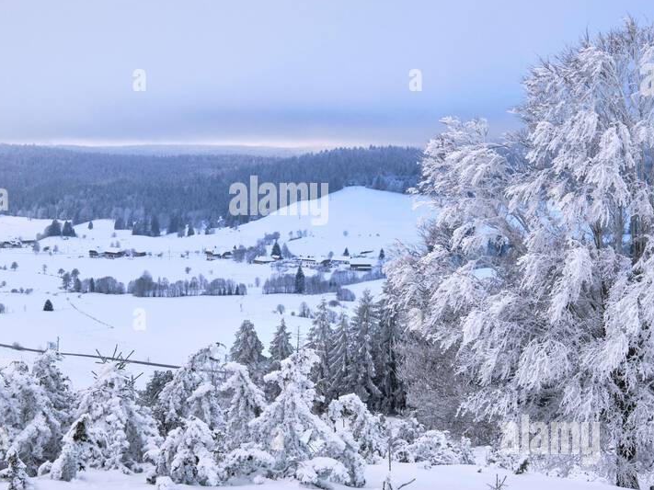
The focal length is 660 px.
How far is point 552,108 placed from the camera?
11.8 metres

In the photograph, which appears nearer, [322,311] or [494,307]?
[494,307]

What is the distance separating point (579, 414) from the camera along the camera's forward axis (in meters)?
10.7

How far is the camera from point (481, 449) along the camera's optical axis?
52.4 feet

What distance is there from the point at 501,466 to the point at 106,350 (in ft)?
102

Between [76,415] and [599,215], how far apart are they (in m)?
8.25

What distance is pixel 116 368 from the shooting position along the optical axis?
834 cm

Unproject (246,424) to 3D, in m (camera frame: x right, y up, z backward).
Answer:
(-0.99, -2.20, -8.06)

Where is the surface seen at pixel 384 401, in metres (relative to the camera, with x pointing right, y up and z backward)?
(3.18, -8.88, -37.83)

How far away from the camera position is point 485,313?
10.8m

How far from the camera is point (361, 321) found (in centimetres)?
3854

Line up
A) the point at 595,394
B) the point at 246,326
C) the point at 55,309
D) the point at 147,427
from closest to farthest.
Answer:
the point at 147,427, the point at 595,394, the point at 246,326, the point at 55,309

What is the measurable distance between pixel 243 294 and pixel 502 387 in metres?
54.7

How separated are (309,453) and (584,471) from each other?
558cm

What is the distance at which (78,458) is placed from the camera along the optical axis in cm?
727

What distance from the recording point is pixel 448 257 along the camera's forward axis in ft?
41.9

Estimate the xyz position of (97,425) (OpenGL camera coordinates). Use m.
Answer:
(-2.73, -2.14, -7.65)

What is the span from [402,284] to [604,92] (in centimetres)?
484

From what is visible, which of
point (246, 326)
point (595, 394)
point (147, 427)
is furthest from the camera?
point (246, 326)

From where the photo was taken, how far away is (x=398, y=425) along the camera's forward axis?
45.5ft

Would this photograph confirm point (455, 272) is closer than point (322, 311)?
Yes

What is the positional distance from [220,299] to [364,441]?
52.0 m

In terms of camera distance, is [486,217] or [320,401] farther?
[486,217]
